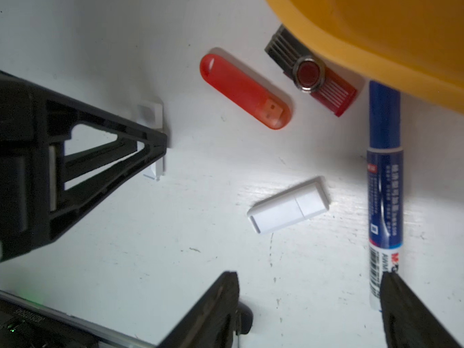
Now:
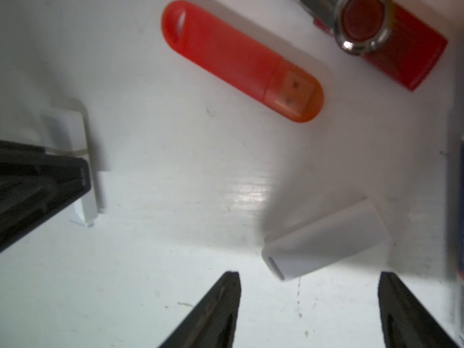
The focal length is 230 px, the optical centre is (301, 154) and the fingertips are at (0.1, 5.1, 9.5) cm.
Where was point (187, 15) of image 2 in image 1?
[214, 61]
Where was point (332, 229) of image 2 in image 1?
[291, 200]
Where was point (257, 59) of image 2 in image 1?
[251, 89]
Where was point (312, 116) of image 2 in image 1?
[282, 126]
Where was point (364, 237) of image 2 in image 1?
[312, 208]
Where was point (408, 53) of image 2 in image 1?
[334, 95]
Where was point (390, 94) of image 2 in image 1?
[326, 117]
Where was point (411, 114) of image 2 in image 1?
[338, 131]
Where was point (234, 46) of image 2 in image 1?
[238, 81]
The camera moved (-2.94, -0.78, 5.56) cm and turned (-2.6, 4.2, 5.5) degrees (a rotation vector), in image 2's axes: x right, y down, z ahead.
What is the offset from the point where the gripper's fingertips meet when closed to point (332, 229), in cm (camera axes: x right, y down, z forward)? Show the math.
Match in image 1: (291, 200)
Lens distortion: small
Without the rotation = (291, 200) rotated by (2.6, -4.2, -5.5) degrees = (278, 191)
Shift in x = 278 - 332 = -54 px
Pixels from centre = 278 - 301 = -23 px
Depth = (focal length · move right - pixels from centre · move ahead) / shift = (230 · (-2.94) - (-23) · 5.56) / (-54) = (-676.2 - (-127.88)) / (-54) = -548.32 / (-54) = 10.2 cm
Right of the camera ≈ 1.4 cm
Down from the camera ≈ 3.1 cm
Offset = (right, down, depth) - fingertips = (1.4, 3.1, 10.2) - (0.1, 5.1, 9.5) = (1.3, -2.0, 0.7) cm
Between the fingers? maybe
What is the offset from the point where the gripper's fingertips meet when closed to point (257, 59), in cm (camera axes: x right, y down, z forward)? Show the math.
Match in image 1: (251, 89)
Lens distortion: small
Without the rotation = (251, 89) rotated by (2.6, -4.2, -5.5) degrees = (225, 82)
Shift in x = 225 - 257 = -32 px
Pixels from centre = 225 - 301 = -76 px
Depth = (focal length · move right - pixels from centre · move ahead) / shift = (230 · (-2.94) - (-76) · 5.56) / (-32) = (-676.2 - (-422.56)) / (-32) = -253.64 / (-32) = 7.9 cm
Right of the camera ≈ -1.5 cm
Down from the camera ≈ -3.1 cm
Offset = (right, down, depth) - fingertips = (-1.5, -3.1, 7.9) - (0.1, 5.1, 9.5) = (-1.6, -8.2, -1.6) cm
Between the fingers? no
